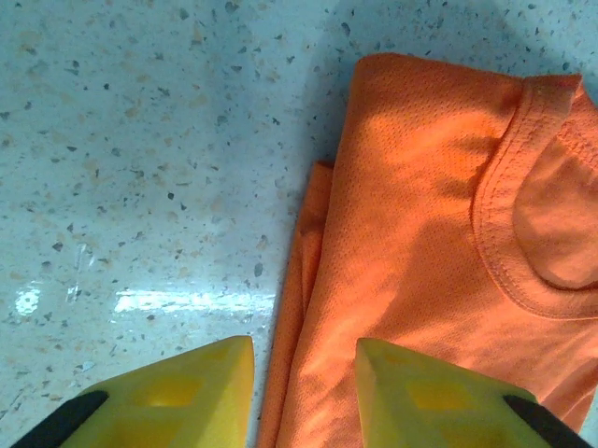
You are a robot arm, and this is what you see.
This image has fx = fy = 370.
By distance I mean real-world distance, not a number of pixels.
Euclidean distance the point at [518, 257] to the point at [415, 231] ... 0.046 m
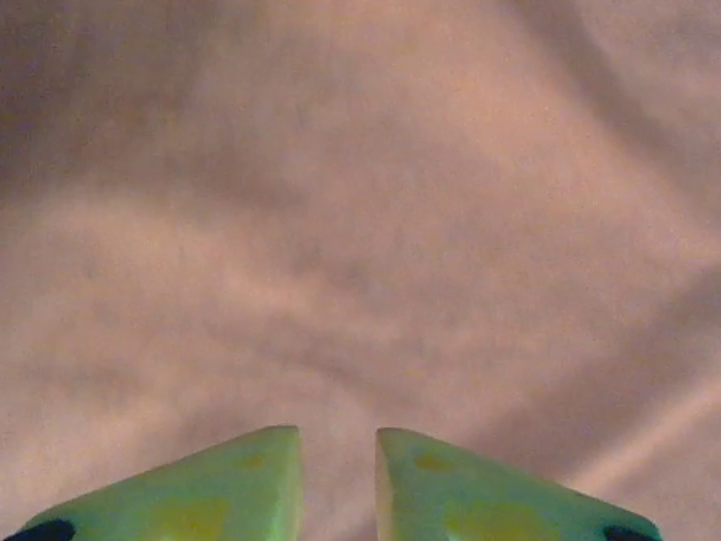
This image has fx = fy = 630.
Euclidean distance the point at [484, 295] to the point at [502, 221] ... 0.022 m
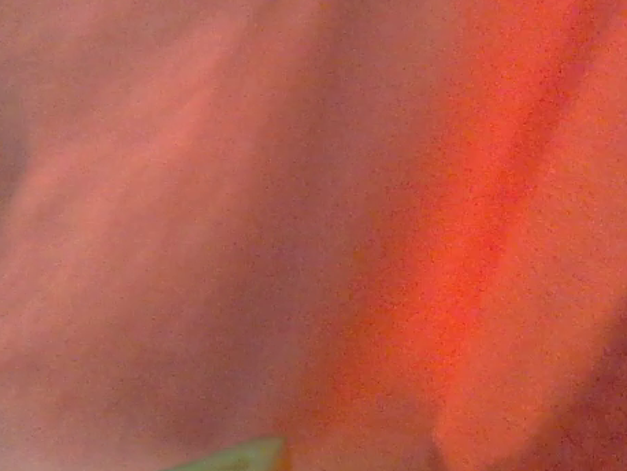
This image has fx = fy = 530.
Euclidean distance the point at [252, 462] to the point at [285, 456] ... 0.006 m
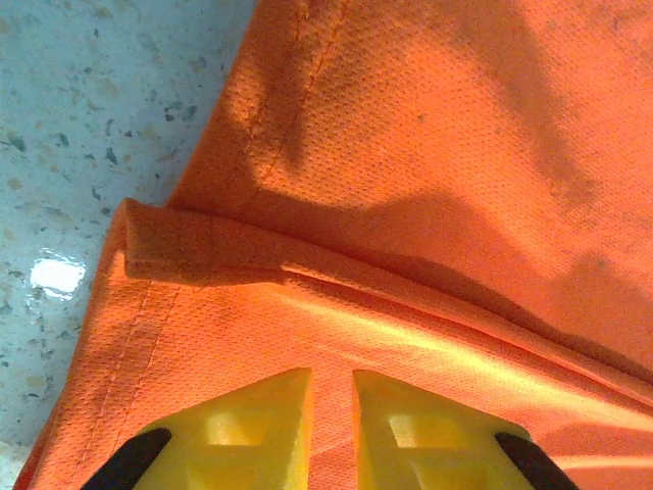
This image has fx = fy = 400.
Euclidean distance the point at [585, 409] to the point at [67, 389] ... 0.179 m
